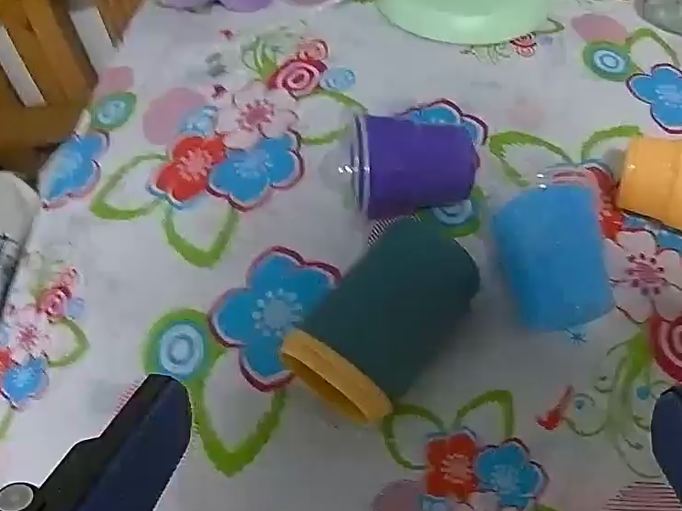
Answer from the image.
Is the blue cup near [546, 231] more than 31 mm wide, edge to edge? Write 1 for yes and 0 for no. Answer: 1
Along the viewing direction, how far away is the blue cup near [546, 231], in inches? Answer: Approximately 11.9 in.
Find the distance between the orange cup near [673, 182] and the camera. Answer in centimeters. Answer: Roughly 33.7 cm.
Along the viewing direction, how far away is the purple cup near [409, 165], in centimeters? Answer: 34.1 cm or so.
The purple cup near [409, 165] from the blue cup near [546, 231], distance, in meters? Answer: Approximately 0.093 m.
